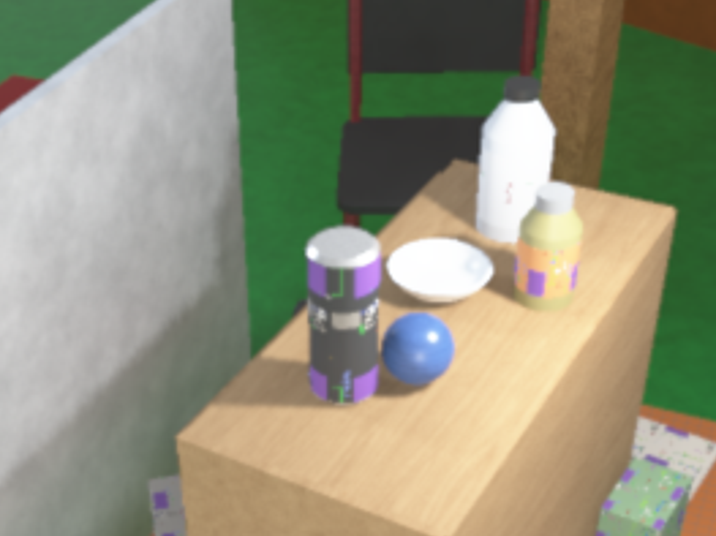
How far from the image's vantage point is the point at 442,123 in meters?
2.96

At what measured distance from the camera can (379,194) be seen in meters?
2.69

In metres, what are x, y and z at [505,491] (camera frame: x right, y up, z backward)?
(0.109, -0.168, -0.949)

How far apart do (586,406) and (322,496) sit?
1.055 ft

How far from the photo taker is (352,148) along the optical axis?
9.406 ft

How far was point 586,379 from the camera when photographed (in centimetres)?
108.7

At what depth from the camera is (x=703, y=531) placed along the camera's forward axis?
149.5 cm

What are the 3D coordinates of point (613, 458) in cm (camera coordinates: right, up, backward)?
(25.6, -19.4, -129.7)

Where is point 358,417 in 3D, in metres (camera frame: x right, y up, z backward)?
(0.000, -0.115, -0.960)

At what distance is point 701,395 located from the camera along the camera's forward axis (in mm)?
2856

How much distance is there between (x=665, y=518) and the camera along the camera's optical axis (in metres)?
1.27

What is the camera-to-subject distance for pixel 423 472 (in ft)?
2.98

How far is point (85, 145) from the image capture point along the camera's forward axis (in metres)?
1.36
